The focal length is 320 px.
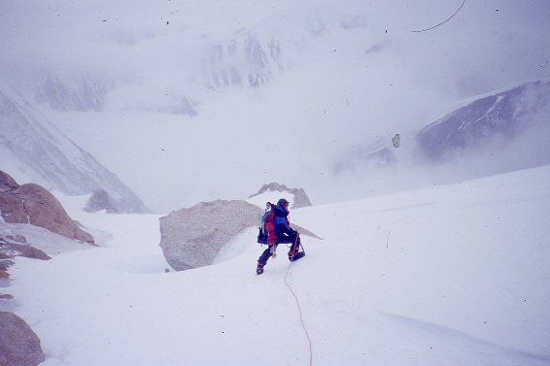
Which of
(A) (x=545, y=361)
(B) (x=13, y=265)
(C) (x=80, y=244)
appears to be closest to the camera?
(A) (x=545, y=361)

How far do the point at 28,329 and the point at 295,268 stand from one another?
5742 mm

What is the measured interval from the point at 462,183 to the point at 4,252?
70.6 feet

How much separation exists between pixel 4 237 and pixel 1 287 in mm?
6738

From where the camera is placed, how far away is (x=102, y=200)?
5423 cm

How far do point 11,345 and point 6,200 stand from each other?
52.0 ft

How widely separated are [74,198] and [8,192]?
1625 inches

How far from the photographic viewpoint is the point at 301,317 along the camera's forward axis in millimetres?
6179

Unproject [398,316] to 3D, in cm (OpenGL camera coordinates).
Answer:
(221, -238, -568)

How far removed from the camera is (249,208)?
56.6 ft

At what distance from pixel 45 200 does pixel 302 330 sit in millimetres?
19752

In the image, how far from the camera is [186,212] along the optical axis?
55.1ft

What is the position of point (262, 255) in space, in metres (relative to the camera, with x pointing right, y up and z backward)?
(-0.33, -1.97, -8.60)

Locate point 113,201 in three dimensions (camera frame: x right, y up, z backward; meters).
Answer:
(-31.54, -3.59, -62.05)

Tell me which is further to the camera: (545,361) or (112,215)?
(112,215)

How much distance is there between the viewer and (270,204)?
8.19 meters

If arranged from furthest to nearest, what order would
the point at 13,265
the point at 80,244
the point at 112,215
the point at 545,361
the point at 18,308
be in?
the point at 112,215 > the point at 80,244 > the point at 13,265 > the point at 18,308 > the point at 545,361

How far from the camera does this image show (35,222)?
1783 cm

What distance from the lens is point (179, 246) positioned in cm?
1427

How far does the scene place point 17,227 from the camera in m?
16.0

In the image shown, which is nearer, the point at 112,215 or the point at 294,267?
the point at 294,267

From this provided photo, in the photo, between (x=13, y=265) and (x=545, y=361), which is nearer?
(x=545, y=361)

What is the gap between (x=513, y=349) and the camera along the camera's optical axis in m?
4.52
